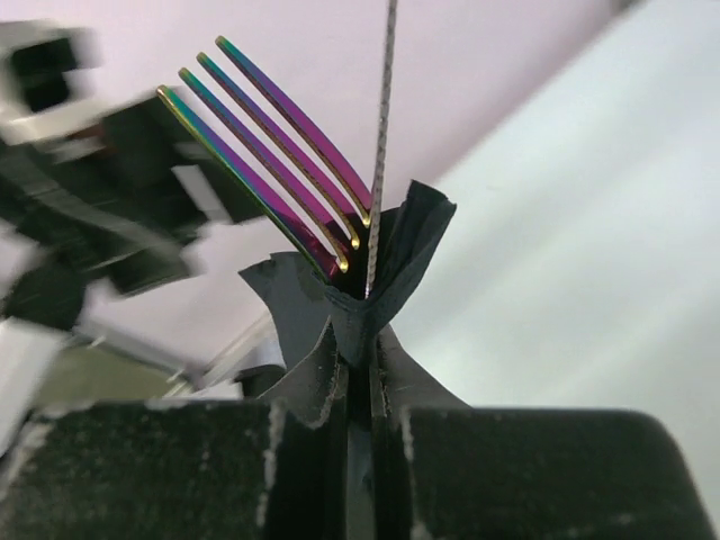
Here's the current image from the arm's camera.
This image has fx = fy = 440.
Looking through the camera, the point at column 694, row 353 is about 396mm away.
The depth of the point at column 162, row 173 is 293mm.
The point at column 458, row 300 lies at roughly 595mm from the camera.
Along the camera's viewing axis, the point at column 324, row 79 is 650mm out.
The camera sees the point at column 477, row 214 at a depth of 653mm.
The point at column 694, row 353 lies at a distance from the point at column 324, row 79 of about 570mm.
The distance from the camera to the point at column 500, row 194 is 645mm.
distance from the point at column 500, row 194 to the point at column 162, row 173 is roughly 488mm
